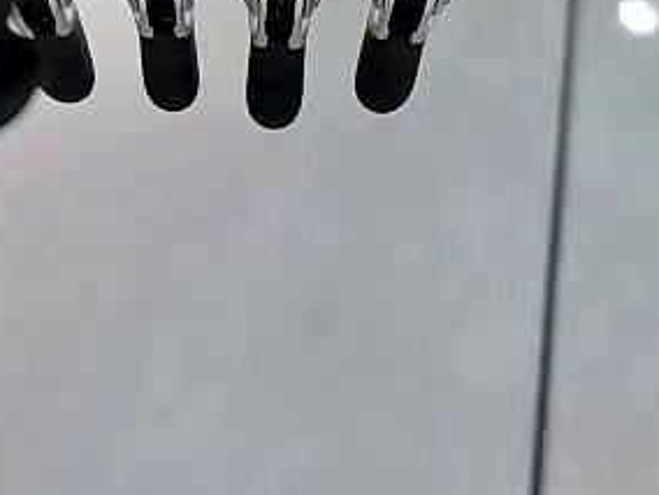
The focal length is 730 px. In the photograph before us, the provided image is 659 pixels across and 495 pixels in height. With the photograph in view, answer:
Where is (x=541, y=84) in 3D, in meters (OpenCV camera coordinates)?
(0.156, -0.120, 0.572)

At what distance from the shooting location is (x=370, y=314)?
57.3 centimetres

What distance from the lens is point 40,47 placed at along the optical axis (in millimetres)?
174

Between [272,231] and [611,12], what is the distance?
0.302 metres

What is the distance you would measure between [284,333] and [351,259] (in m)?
0.082

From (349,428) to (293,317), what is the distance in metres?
0.104

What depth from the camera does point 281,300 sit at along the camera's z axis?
0.606 meters

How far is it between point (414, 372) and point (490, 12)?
11.66 inches

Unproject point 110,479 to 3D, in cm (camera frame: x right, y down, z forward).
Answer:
(-19.5, 20.6, 62.4)

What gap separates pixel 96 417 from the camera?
65.3cm

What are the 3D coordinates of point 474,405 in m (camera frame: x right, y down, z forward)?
(0.099, 0.109, 0.515)

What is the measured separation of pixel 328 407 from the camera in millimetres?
560

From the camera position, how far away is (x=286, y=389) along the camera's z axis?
0.580 metres

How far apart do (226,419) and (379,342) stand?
0.145m

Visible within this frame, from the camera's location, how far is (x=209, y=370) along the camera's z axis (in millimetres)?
611

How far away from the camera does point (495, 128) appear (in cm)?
57.6

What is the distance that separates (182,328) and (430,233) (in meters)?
0.232

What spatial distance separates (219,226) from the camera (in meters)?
0.654
